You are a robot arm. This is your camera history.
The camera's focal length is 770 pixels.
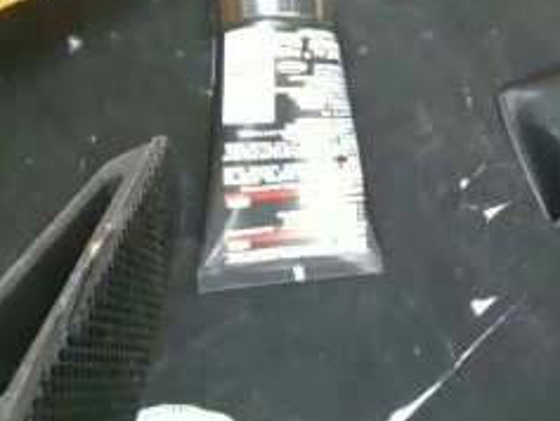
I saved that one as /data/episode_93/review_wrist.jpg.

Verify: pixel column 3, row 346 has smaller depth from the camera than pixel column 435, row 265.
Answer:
Yes
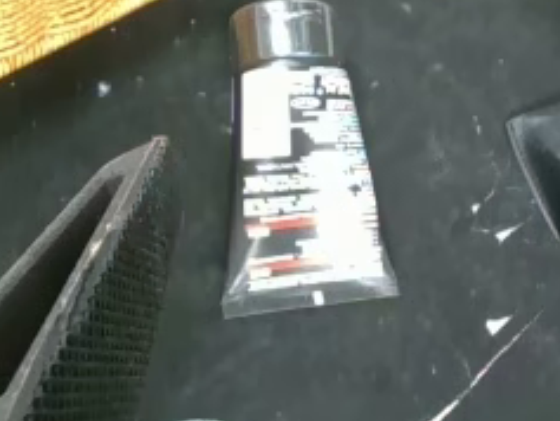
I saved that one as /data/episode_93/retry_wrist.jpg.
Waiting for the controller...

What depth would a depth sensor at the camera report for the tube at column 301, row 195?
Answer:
31.8 cm
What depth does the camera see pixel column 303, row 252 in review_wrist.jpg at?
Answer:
30.9 cm
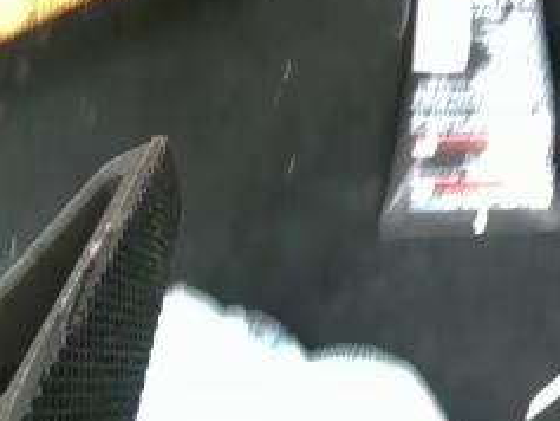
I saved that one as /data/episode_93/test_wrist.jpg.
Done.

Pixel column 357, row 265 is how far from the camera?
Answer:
29.0 cm
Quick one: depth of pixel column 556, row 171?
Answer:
29.5 cm
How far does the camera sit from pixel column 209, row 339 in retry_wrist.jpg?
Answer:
31.2 cm
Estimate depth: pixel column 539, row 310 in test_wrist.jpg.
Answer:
29.0 cm
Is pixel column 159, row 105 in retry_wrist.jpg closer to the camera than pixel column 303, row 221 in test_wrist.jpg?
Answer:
No
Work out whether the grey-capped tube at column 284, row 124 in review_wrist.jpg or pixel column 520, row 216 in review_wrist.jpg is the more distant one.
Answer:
Pixel column 520, row 216 in review_wrist.jpg
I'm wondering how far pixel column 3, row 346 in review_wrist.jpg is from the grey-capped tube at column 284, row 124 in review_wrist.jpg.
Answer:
21.9 cm
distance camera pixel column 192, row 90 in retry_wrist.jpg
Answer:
35.0 cm
